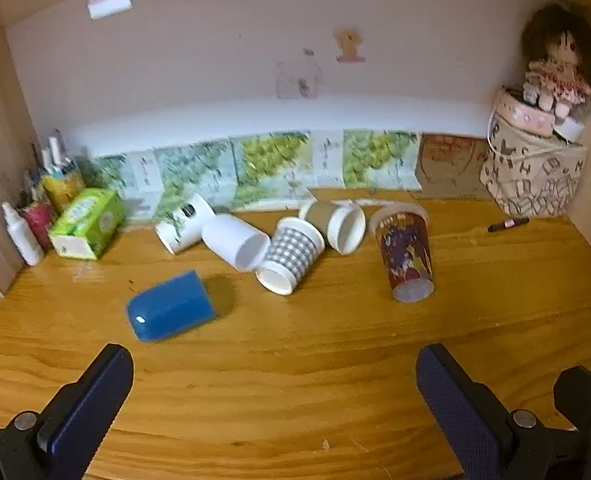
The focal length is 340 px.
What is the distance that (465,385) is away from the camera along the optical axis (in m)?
0.083

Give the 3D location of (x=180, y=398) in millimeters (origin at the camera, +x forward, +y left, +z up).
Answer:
(336, 126, -178)

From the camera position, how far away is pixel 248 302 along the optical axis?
1.453ft

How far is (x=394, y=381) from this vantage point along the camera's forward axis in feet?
1.146

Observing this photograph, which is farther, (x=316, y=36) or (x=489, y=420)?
(x=316, y=36)

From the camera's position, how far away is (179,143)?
23.77 inches

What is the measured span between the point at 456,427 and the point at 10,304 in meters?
0.645

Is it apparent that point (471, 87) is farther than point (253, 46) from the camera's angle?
Yes

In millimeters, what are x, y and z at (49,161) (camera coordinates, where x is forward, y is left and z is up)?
(512, 464, 155)

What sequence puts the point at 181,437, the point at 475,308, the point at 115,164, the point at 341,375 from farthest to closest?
the point at 115,164, the point at 475,308, the point at 341,375, the point at 181,437

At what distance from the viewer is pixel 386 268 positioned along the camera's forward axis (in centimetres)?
44.1

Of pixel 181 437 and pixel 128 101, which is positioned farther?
pixel 128 101

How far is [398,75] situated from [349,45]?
103mm

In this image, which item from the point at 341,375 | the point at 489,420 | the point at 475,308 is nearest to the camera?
the point at 489,420

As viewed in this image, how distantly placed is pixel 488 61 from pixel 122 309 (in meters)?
0.763

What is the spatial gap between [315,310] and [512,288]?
0.307 metres

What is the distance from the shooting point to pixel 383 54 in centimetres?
51.3

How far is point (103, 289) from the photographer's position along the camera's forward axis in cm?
46.1

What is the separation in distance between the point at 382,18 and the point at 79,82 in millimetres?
554

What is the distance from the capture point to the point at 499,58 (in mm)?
502

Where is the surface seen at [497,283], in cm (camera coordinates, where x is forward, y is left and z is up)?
(45.0, -30.9, -6.3)

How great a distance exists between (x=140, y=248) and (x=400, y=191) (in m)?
0.488

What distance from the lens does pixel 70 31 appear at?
426mm
